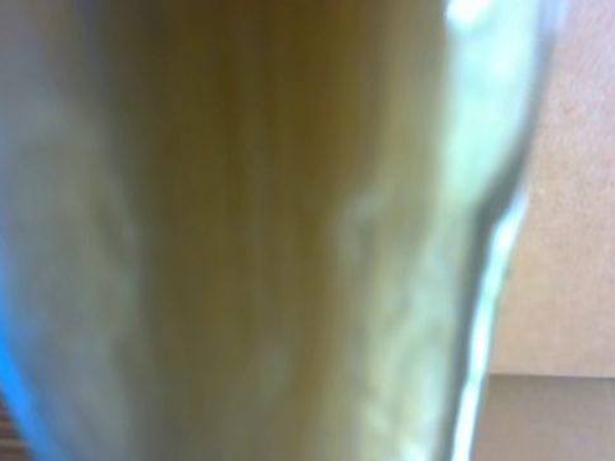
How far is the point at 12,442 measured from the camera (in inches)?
4.98

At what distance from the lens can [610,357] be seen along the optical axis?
53.3 cm

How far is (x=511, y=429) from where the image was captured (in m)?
0.64

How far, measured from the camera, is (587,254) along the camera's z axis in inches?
14.13

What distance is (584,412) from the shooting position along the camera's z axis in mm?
615

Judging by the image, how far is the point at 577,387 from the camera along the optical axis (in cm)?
62.6

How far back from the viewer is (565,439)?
613 millimetres

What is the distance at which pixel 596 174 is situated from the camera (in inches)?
11.37

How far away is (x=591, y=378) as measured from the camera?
2.044 feet
